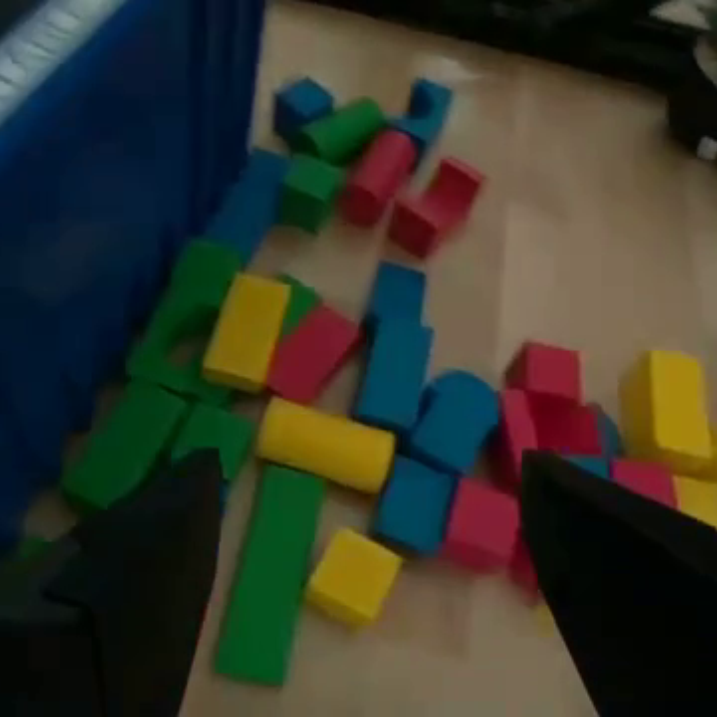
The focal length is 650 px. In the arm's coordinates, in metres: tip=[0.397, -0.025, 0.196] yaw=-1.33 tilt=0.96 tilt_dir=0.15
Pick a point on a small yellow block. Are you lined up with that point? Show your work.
Small yellow block: pixel (347, 588)
Spot straight below the gripper: (283, 668)
Error right in the image ≈ 0.024 m
Error up in the image ≈ 0.027 m
Image right, in the arm's axes = (cos(yaw), sin(yaw)) = (cos(-1.33), sin(-1.33)) = (0.238, -0.971)
Image up, in the arm's axes = (-sin(yaw), cos(yaw)) = (0.971, 0.238)
Move = error right × image right + error up × image up = 0.024 × (0.238, -0.971) + 0.027 × (0.971, 0.238) = (0.032, -0.017) m
Target = tip + move = (0.397, -0.025) + (0.032, -0.017) = (0.429, -0.042) m
Length of the move = √(0.032² + (-0.017)²) = 0.036 m
Lined up (within 0.02 m)? 0.036 ≥ 0.02, so no
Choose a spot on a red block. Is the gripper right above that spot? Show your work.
Red block: pixel (383, 168)
Spot straight below the gripper: (283, 668)
Error right in the image ≈ 0.049 m
Error up in the image ≈ 0.278 m
Image right, in the arm's axes = (cos(yaw), sin(yaw)) = (cos(-1.33), sin(-1.33)) = (0.238, -0.971)
Image up, in the arm's axes = (-sin(yaw), cos(yaw)) = (0.971, 0.238)
Move = error right × image right + error up × image up = 0.049 × (0.238, -0.971) + 0.278 × (0.971, 0.238) = (0.282, 0.019) m
Target = tip + move = (0.397, -0.025) + (0.282, 0.019) = (0.679, -0.006) m
Length of the move = √(0.282² + 0.019²) = 0.283 m
Lined up (within 0.02 m)? 0.283 ≥ 0.02, so no
